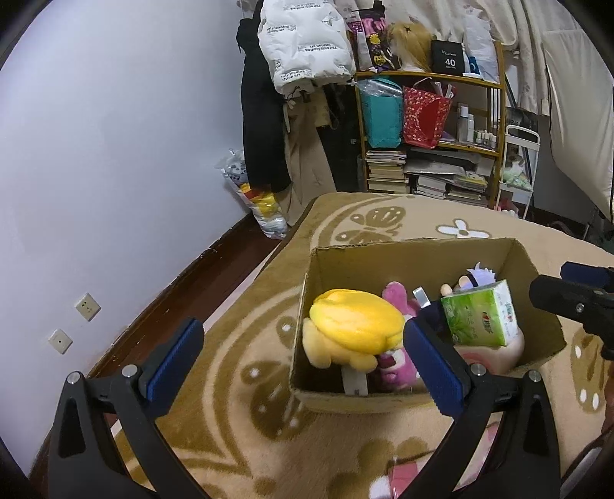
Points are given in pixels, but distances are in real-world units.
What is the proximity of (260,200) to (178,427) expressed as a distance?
101.2cm

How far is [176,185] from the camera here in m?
0.879

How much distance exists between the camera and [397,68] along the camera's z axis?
764 millimetres

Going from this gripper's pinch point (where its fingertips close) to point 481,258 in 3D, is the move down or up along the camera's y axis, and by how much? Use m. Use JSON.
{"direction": "up", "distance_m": 0.025}

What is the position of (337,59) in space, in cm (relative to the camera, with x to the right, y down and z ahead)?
(11.4, -63.4, 59.1)

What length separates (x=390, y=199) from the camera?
532 mm

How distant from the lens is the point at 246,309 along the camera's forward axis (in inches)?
13.69

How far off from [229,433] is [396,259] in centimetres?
27.1

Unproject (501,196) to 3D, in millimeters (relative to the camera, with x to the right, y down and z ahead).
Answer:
(960, -262, 828)

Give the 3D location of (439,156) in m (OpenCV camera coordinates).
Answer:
(0.655, -0.452, 0.940)

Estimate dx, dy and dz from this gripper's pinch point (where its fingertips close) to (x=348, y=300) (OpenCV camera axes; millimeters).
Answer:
(35, 4, 50)

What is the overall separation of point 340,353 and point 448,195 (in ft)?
3.746

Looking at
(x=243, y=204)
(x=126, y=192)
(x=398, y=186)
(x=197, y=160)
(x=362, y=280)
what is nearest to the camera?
(x=362, y=280)

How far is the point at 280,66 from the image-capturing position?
58.7 centimetres

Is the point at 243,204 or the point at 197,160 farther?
the point at 243,204

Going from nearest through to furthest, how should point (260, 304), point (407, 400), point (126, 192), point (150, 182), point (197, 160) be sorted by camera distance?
point (407, 400)
point (260, 304)
point (126, 192)
point (150, 182)
point (197, 160)

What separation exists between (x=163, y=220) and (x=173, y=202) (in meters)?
0.090

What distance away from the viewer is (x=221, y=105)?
3.079 ft

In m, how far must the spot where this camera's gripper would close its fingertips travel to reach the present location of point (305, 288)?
0.067

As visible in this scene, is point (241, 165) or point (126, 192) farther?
point (241, 165)

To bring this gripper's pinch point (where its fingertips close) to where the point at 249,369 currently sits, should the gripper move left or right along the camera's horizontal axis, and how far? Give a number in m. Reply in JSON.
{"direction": "left", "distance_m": 0.068}

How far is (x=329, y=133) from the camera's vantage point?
1040mm

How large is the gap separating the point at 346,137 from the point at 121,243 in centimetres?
114.2

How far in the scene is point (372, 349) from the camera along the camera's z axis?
149mm

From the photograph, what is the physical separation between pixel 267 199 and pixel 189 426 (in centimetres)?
100.7

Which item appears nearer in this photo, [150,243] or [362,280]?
[362,280]

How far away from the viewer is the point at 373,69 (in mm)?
764
